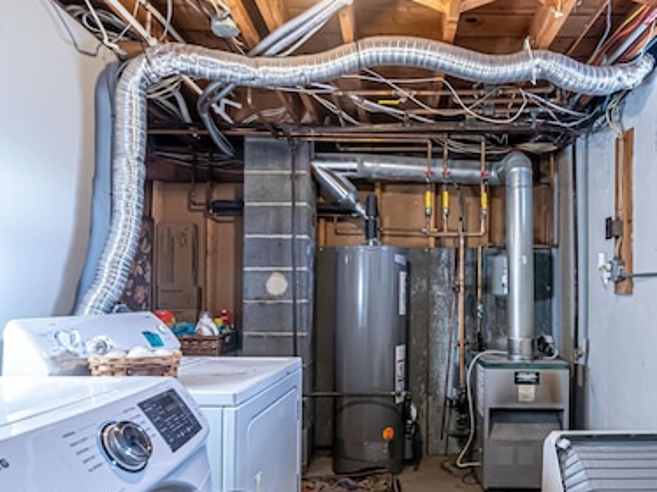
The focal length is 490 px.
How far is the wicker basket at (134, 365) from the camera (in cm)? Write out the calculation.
Edge pixels: (87, 364), (180, 364)
Real size ≈ 25.4 cm
Size in pixels = 180 − 87 = 93 px
Distance = focal length × real size ÷ size in pixels = 490 × 25.4 ÷ 93 = 133.8 cm
